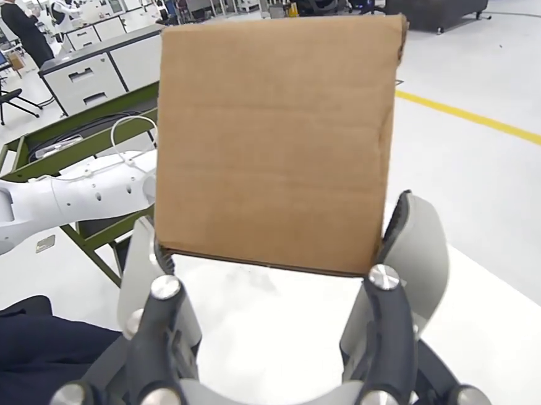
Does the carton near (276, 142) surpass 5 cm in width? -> Yes
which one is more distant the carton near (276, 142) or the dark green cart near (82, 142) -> The dark green cart is the more distant one.
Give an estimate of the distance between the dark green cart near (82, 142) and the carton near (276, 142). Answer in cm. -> That's roughly 104.1 cm.
